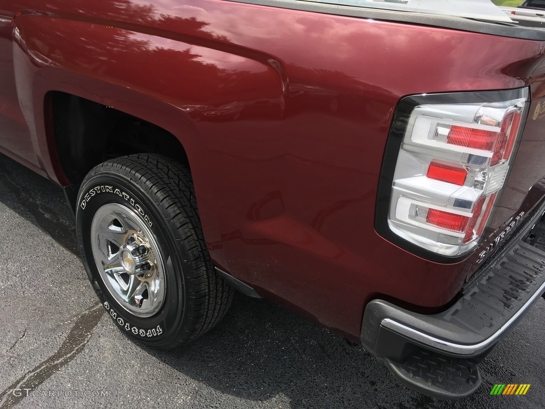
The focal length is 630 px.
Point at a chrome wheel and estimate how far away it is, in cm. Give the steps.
Position in the image: (128, 259)
Edges: (106, 205), (151, 315)
Size in the image = √((151 - 106)² + (315 - 205)²) = 119 px
True size ≈ 45.4 cm
Distance from the camera = focal length · true size / size in the image = 630 · 45.4 / 119 = 240.4 cm
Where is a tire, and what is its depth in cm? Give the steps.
Position in the image: (149, 250)
Edges: (113, 160), (185, 343)
Size in the image = √((185 - 113)² + (343 - 160)²) = 197 px
True size ≈ 71.6 cm
Distance from the camera = focal length · true size / size in the image = 630 · 71.6 / 197 = 229.0 cm
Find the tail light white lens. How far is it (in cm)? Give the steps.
Position in the image: (451, 166)
Edges: (416, 245), (483, 93)
Size in the image = √((483 - 416)² + (245 - 93)²) = 166 px
True size ≈ 44.1 cm
Distance from the camera = focal length · true size / size in the image = 630 · 44.1 / 166 = 167.4 cm
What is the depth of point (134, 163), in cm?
226.3
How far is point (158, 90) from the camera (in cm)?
198.1
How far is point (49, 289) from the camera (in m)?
2.74
